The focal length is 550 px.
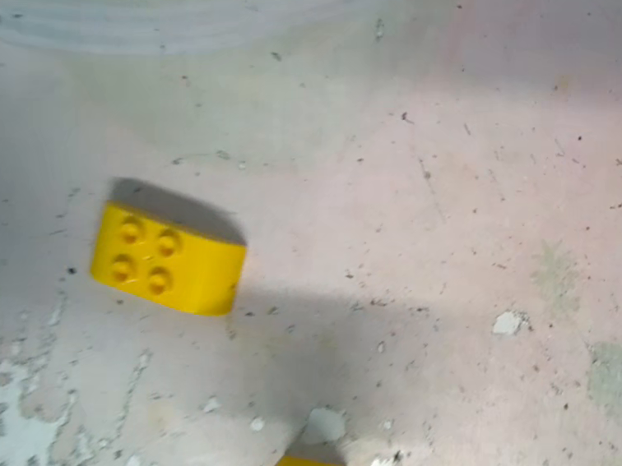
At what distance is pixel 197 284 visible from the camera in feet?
0.89

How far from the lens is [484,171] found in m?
0.25

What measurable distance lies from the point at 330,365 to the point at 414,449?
5.6 cm

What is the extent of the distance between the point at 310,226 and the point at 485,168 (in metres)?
0.09

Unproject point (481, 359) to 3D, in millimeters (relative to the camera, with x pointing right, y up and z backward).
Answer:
(80, -56, -251)

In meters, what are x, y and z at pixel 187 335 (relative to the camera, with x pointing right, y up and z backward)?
(-0.054, -0.047, -0.293)

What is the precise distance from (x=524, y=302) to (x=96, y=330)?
204mm

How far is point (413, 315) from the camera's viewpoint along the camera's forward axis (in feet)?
0.85

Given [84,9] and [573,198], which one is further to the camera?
[84,9]

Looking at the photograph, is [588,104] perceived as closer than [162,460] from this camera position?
Yes

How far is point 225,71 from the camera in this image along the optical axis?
0.28 m

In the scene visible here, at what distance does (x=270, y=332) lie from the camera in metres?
0.28

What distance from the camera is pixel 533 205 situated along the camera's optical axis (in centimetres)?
24.4

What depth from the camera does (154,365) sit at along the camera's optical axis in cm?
29.7

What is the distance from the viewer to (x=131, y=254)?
0.912 feet

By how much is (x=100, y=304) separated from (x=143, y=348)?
27 mm

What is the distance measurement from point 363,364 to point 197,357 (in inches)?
3.14

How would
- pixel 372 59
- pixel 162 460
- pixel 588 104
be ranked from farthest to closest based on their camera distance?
1. pixel 162 460
2. pixel 372 59
3. pixel 588 104

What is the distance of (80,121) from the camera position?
305mm

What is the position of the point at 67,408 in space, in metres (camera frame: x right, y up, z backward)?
(-0.111, -0.081, -0.310)

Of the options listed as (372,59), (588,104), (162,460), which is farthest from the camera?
(162,460)

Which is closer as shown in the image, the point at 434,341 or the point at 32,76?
the point at 434,341

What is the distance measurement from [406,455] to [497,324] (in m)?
0.07
